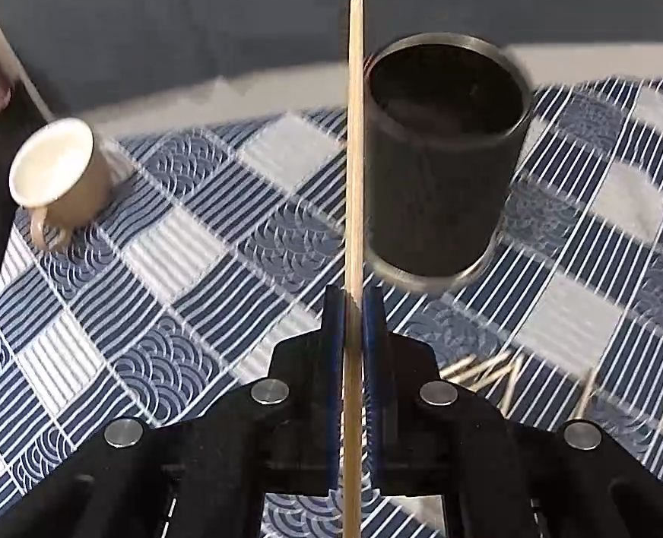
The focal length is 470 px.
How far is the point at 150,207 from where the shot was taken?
42.1 cm

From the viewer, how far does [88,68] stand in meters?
0.447

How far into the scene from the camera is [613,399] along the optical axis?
30.4 centimetres

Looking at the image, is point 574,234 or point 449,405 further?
point 574,234

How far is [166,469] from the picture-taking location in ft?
0.241

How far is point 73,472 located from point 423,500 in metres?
0.283

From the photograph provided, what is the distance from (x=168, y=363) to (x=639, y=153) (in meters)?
0.486

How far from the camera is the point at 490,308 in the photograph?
0.352 meters

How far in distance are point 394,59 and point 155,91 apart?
0.340m

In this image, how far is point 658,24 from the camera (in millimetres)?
433

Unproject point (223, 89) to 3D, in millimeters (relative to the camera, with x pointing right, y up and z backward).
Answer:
(-126, 203, -500)

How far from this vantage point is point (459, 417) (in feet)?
0.246

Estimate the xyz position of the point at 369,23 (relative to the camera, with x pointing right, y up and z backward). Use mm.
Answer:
(39, 253, -436)

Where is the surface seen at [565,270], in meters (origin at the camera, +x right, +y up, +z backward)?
(0.194, -0.008, -0.357)

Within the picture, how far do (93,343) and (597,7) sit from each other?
63.2cm

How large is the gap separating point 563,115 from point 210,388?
1.409 feet

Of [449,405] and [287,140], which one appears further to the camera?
[287,140]

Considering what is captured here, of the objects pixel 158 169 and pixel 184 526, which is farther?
pixel 158 169

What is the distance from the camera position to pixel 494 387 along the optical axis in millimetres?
322

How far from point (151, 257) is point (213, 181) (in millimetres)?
94

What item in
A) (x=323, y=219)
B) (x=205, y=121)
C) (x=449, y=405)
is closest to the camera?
(x=449, y=405)

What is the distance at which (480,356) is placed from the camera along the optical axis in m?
0.335

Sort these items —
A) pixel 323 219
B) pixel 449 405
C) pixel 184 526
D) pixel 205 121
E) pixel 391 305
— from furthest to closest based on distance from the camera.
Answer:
1. pixel 205 121
2. pixel 323 219
3. pixel 391 305
4. pixel 449 405
5. pixel 184 526
